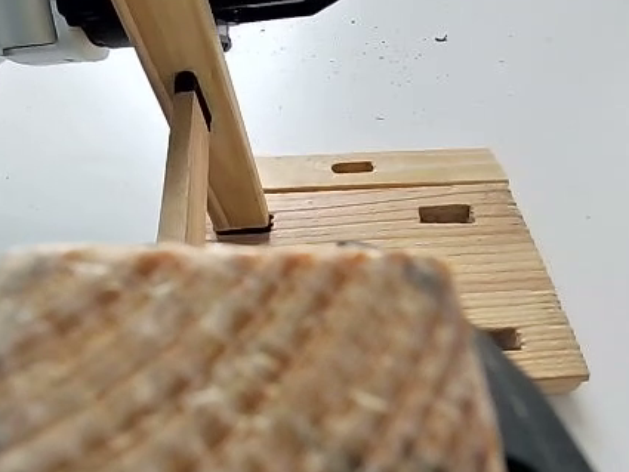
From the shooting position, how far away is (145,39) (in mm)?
178

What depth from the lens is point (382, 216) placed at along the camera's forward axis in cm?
31.1

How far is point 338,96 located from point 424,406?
1.196 feet

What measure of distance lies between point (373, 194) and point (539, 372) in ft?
0.468

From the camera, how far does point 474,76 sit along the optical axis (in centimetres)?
42.5

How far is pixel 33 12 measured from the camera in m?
0.216

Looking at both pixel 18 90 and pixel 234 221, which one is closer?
pixel 234 221

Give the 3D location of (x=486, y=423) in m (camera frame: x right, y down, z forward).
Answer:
(0.022, 0.024, 0.061)

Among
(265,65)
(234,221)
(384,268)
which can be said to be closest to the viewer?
(384,268)

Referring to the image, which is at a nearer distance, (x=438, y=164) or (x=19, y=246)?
(x=19, y=246)

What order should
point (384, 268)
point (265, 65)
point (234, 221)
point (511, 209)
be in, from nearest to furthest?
point (384, 268)
point (234, 221)
point (511, 209)
point (265, 65)

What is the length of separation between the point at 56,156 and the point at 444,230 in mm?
292

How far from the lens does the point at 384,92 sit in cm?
40.3

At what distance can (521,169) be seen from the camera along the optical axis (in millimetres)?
373

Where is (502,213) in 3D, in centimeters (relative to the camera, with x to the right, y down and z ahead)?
(12.5, -1.5, 32.1)

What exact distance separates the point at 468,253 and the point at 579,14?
34.8 cm

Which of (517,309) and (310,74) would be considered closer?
(517,309)

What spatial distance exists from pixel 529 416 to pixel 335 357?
0.085 feet

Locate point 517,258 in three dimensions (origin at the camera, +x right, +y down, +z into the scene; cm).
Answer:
(12.7, 1.4, 30.3)

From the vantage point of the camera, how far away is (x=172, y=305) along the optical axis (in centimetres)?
6.1

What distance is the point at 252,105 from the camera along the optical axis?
0.378 m

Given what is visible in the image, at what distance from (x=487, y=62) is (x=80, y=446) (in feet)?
1.529

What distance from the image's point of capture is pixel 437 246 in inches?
11.85
